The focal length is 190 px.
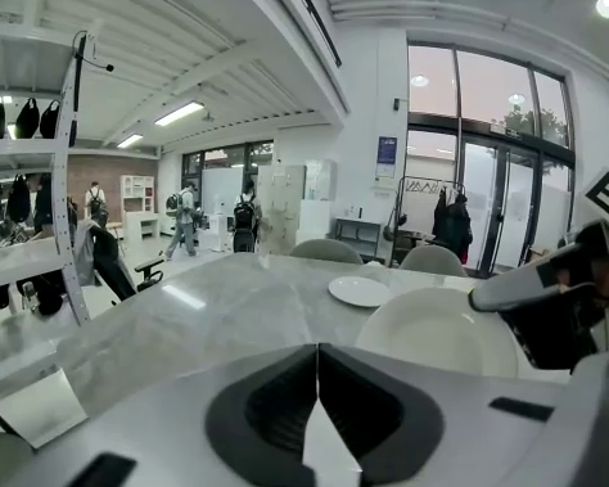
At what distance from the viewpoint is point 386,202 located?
3.04m

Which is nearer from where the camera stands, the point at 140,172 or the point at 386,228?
the point at 386,228

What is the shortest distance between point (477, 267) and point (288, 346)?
13.377 ft

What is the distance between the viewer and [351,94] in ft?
9.78

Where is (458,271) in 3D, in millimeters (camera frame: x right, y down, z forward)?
(760, 135, 796)

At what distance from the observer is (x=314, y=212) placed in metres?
3.04

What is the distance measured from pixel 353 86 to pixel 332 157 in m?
1.42

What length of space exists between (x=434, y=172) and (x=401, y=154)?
70.1 cm

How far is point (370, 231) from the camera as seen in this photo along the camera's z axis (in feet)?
10.20

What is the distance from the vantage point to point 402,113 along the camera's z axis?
8.959ft

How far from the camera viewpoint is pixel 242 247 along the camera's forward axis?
2918 millimetres

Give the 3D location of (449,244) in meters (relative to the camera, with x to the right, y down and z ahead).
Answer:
(1.488, 0.002, 1.708)

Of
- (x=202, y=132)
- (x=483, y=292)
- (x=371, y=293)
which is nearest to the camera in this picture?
(x=483, y=292)

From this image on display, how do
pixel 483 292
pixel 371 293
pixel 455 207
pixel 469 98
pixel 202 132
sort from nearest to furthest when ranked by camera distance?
pixel 483 292, pixel 371 293, pixel 455 207, pixel 469 98, pixel 202 132

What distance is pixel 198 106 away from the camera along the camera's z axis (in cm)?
223.9

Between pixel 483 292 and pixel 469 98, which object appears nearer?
pixel 483 292

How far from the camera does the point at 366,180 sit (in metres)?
3.12

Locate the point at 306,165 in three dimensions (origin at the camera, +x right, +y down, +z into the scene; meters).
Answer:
(0.025, -1.323, 3.150)

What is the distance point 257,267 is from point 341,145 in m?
3.28

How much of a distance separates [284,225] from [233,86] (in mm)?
2359

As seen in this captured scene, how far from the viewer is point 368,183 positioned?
10.219 ft

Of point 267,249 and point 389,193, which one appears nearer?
point 389,193

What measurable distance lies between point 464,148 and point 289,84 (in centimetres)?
307.2
